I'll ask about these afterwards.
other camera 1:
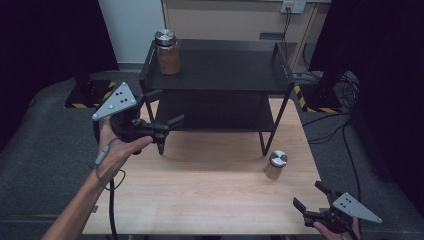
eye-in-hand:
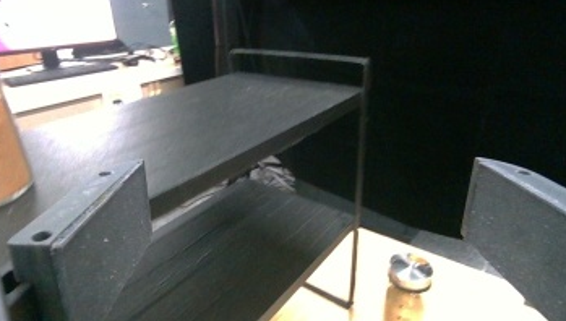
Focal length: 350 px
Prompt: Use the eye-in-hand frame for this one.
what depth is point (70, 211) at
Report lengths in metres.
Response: Around 0.07 m.

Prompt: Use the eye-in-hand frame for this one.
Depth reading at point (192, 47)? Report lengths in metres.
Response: Around 1.53 m.

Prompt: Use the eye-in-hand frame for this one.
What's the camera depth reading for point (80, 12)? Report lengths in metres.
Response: Around 1.65 m.

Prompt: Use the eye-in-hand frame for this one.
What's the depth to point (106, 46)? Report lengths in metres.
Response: Around 1.89 m.

